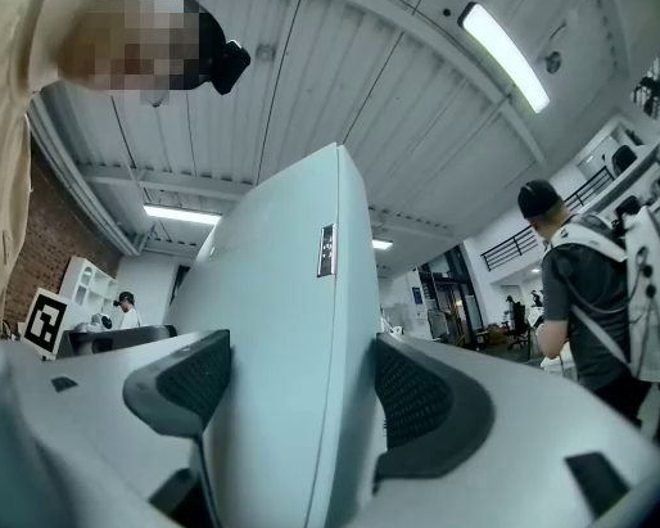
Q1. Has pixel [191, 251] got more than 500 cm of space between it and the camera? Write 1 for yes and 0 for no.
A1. 0

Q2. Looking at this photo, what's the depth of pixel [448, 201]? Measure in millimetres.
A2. Looks like 2719 mm.

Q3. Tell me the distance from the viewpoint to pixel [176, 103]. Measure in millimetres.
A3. Around 1007 mm.

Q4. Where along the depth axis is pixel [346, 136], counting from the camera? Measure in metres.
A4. That's 1.647 m.

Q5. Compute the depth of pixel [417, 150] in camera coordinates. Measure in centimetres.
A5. Around 186.0 cm.

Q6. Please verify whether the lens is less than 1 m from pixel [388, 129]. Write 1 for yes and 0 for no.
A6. 0

